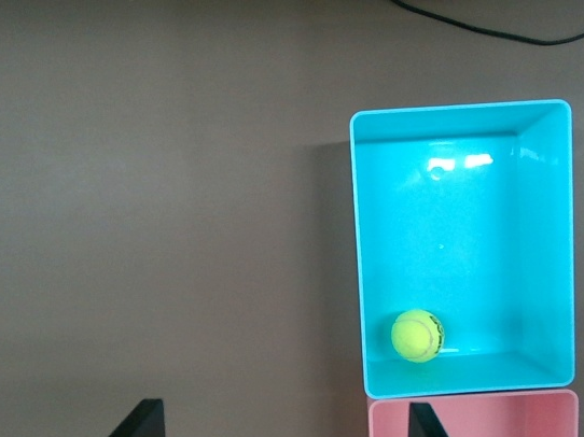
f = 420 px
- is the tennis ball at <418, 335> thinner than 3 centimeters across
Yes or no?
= No.
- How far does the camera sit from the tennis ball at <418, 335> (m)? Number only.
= 0.512
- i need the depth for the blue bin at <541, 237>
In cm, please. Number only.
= 51.3
